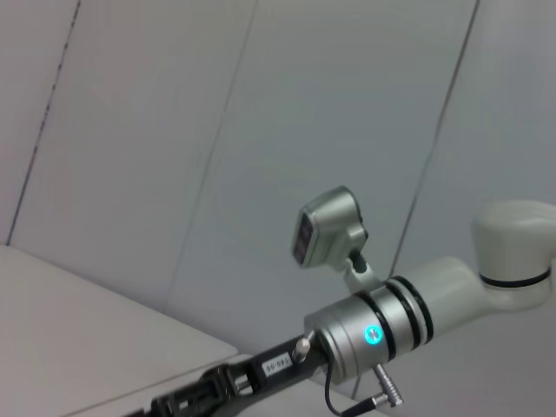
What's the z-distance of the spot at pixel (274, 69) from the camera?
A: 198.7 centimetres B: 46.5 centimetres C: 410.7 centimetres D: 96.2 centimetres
D

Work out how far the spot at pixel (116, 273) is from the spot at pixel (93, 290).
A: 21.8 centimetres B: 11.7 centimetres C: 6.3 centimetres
C

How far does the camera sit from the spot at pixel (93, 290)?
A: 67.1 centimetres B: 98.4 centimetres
B

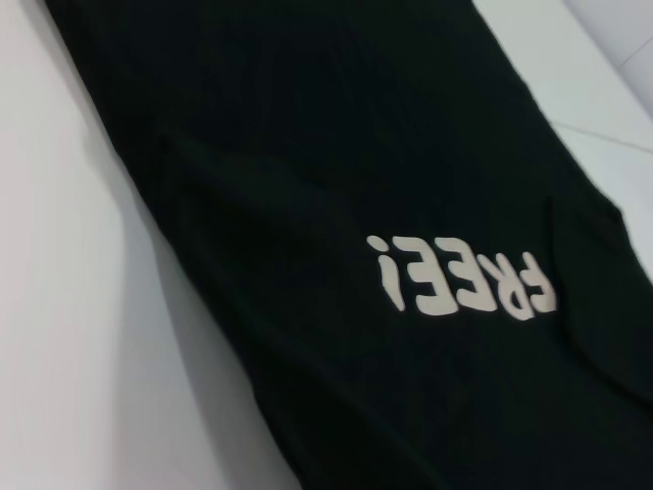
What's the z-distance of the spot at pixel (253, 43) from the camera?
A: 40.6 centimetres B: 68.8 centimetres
A

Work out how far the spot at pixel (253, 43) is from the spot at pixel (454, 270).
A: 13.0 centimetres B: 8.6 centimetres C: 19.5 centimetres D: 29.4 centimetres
C

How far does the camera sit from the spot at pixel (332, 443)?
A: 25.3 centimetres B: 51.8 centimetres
A

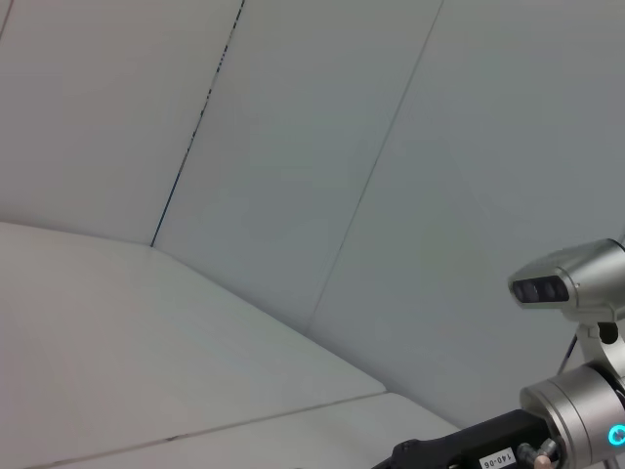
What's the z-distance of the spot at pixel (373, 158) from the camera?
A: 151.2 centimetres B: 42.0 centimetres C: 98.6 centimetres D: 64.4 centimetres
C

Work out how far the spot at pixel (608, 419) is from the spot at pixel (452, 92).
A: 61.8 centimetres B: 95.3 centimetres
A

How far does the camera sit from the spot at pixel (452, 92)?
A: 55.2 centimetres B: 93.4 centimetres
B

